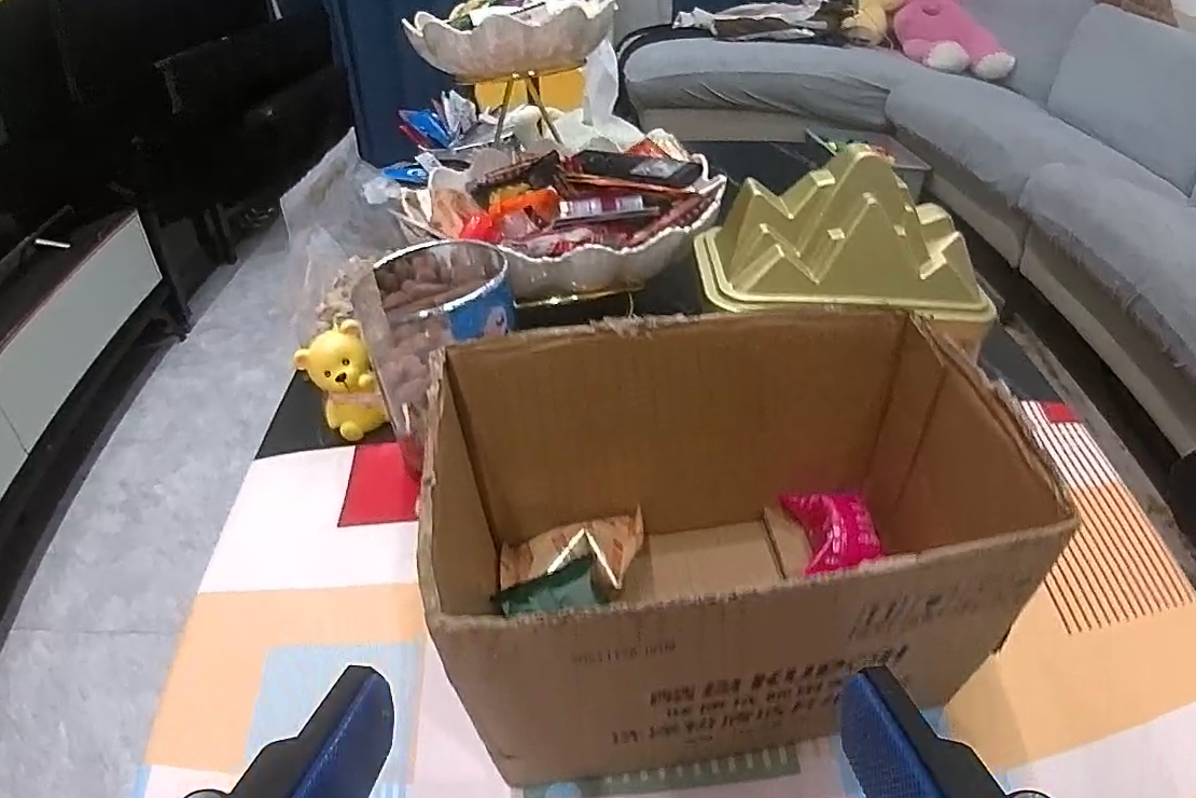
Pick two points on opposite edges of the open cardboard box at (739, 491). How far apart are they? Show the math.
Actual size ≈ 20.3 cm
Edge pixels: (715, 313), (775, 747)
Apparent size = √((775 − 715)² + (747 − 313)²) = 438 px
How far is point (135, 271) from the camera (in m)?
1.223
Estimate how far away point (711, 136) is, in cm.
171.3
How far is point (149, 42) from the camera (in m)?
1.238
